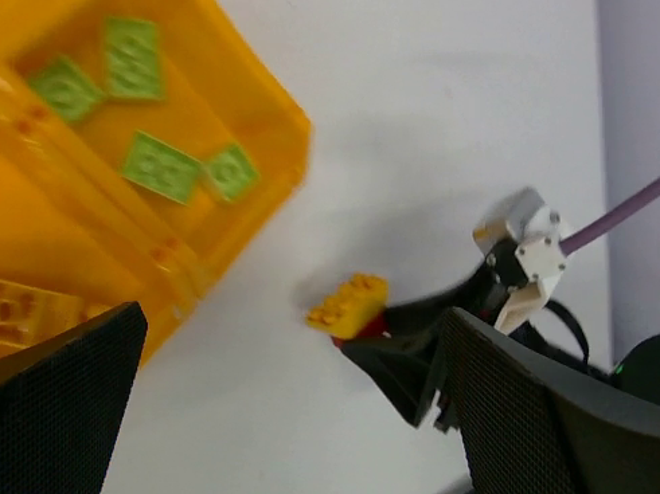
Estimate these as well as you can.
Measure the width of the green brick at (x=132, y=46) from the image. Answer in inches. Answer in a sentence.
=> The width of the green brick at (x=132, y=46) is 1.2 inches.
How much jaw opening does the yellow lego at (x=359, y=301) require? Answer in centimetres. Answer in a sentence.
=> The width across the yellow lego at (x=359, y=301) works out to 3.2 centimetres.
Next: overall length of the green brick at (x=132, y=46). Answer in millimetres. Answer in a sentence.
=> End to end, the green brick at (x=132, y=46) spans about 47 millimetres.
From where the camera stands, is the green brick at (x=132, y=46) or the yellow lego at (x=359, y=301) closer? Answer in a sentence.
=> Of the green brick at (x=132, y=46) and the yellow lego at (x=359, y=301), the lower depth value goes to the green brick.
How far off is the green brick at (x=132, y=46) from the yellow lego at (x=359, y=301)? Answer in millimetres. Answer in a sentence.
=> The distance of the yellow lego at (x=359, y=301) from the green brick at (x=132, y=46) is about 222 millimetres.
